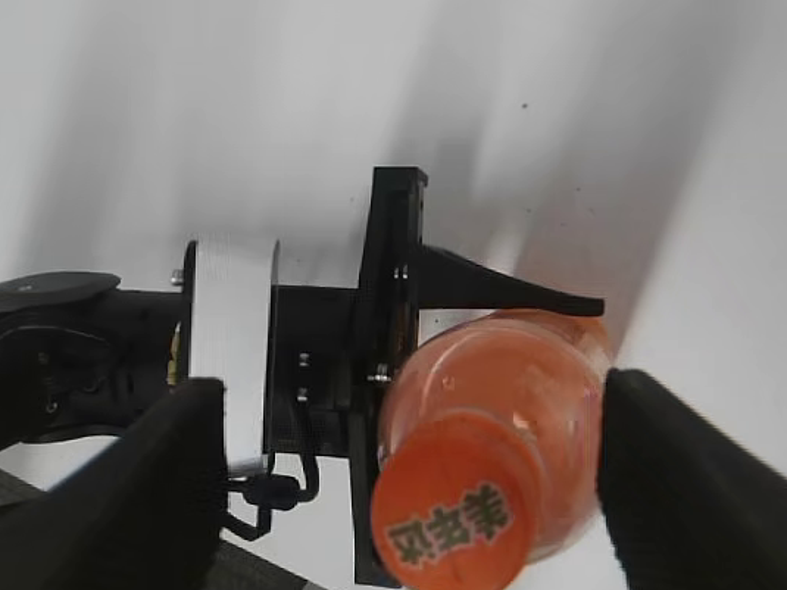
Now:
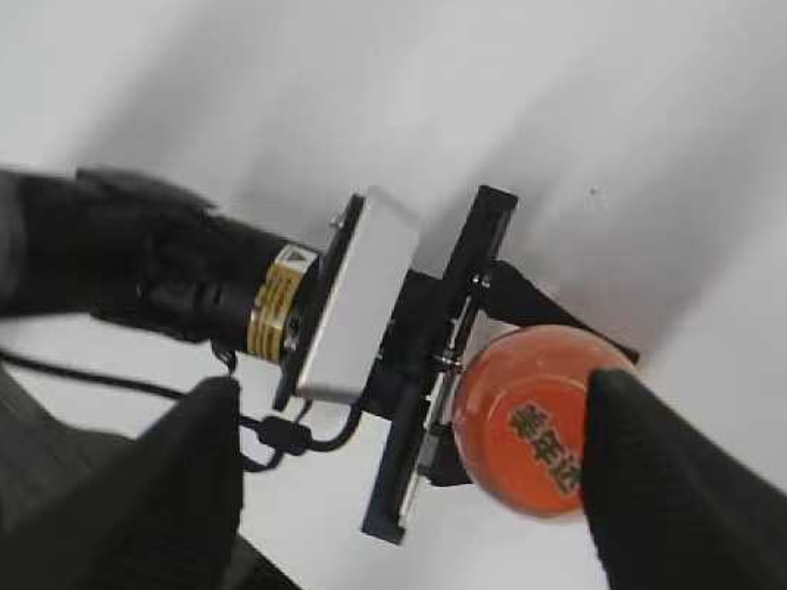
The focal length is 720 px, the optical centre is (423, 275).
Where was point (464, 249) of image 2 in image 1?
[372, 244]
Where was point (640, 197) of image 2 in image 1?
[577, 101]
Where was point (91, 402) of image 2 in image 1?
hidden
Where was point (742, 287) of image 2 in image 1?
[721, 163]
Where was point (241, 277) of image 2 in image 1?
[149, 355]
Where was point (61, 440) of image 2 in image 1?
hidden
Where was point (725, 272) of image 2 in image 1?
[698, 153]
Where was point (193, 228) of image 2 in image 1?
[79, 323]
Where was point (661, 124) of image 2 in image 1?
[573, 9]
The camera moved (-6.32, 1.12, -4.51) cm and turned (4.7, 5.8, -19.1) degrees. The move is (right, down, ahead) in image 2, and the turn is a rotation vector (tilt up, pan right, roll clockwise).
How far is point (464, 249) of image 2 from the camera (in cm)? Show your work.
Match in image 1: (372, 244)
Lens distortion: small
Corrected for the turn = (372, 244) rotated by (-4.7, -5.8, 19.1) degrees = (303, 275)
Disparity in x = 303 - 464 = -161 px
Pixels from centre = 303 - 423 = -120 px
Depth = (focal length × move right - pixels from centre × move ahead) / disparity = (720 × (-6.32) - (-120) × (-4.51)) / (-161) = (-4550.4 - 541.2) / (-161) = -5091.6 / (-161) = 31.6 cm
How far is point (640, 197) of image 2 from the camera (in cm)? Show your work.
Match in image 1: (577, 101)
Lens distortion: small
Corrected for the turn = (577, 101) rotated by (-4.7, -5.8, 19.1) degrees = (539, 210)
Disparity in x = 539 - 640 = -101 px
Pixels from centre = 539 - 423 = 116 px
Depth = (focal length × move right - pixels from centre × move ahead) / disparity = (720 × (-6.32) - 116 × (-4.51)) / (-101) = (-4550.4 - (-523.16)) / (-101) = -4027.24 / (-101) = 39.9 cm
